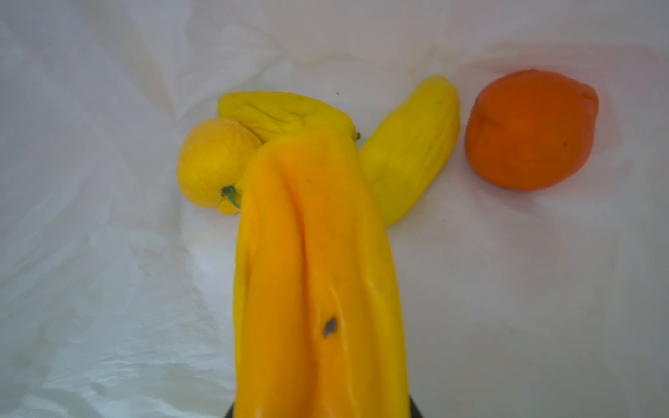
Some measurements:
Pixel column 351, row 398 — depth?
About 63 millimeters.

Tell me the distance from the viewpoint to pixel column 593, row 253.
About 185 millimeters.

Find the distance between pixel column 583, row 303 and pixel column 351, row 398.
About 179 millimeters.

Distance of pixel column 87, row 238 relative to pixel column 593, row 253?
About 373 millimeters.

